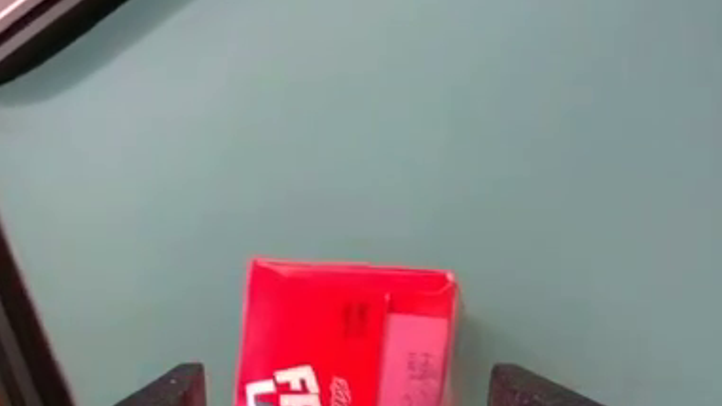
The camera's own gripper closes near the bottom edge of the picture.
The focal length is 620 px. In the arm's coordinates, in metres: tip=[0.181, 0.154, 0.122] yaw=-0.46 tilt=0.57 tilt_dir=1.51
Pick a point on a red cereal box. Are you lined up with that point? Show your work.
Red cereal box: at (340, 399)
Where the gripper would land: (358, 389)
Offset right in the picture: about -0.004 m
Offset up in the picture: about -0.002 m
Picture right, in the arm's axes = (cos(yaw), sin(yaw)) = (cos(-0.46), sin(-0.46)) = (0.896, -0.444)
Picture up, in the arm's axes = (-sin(yaw), cos(yaw)) = (0.444, 0.896)
Move = offset right * picture right + offset up * picture up = -0.004 * (0.896, -0.444) + (-0.002) * (0.444, 0.896) = (-0.004, 0.000) m
Goal = tip + move = (0.181, 0.154) + (-0.004, 0.000) = (0.177, 0.154) m
Length of the move = sqrt((-0.004)^2 + 0.000^2) = 0.004 m
Lined up (within 0.02 m)? 0.004 < 0.02, so yes
